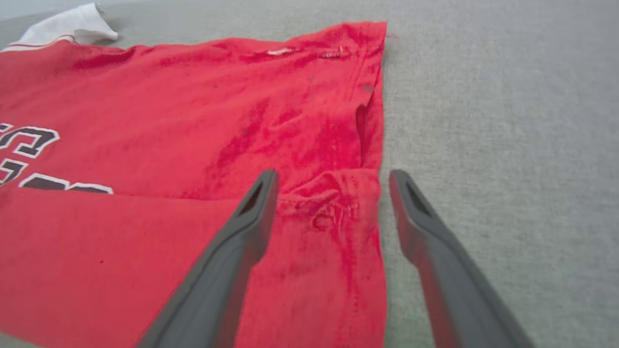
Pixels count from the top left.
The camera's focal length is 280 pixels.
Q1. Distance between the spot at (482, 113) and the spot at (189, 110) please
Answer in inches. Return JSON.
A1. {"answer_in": 7.5}

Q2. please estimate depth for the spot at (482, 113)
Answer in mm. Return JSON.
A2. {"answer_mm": 162}

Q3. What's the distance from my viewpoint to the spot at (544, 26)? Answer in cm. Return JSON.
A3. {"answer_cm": 20.3}

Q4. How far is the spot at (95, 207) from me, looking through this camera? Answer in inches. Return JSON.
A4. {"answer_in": 6.5}

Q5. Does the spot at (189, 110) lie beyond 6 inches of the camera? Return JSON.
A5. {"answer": true}

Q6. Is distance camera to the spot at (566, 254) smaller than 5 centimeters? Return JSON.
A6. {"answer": false}

